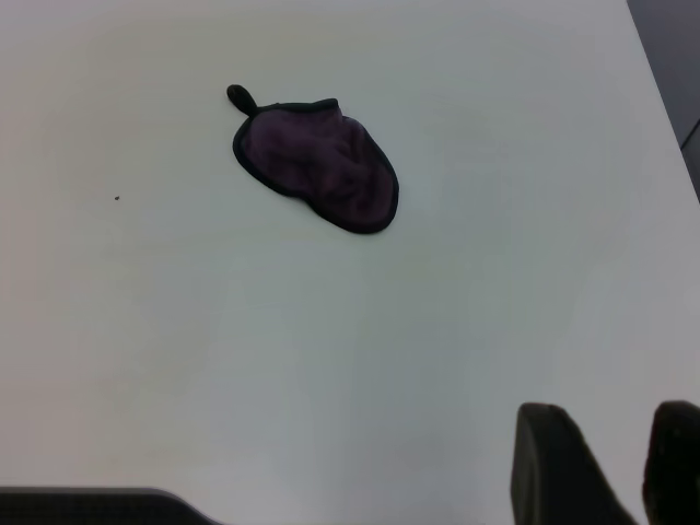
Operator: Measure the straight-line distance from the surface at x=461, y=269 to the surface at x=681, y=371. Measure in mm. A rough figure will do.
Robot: around 188 millimeters
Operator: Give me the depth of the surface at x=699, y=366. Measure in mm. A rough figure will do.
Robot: around 530 millimeters
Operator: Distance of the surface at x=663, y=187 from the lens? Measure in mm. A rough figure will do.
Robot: around 626 millimeters
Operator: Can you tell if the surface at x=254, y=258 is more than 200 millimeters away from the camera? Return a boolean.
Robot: true
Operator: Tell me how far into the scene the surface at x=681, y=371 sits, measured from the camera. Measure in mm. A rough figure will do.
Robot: around 527 millimeters
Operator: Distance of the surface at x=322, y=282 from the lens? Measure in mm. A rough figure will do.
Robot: around 548 millimeters
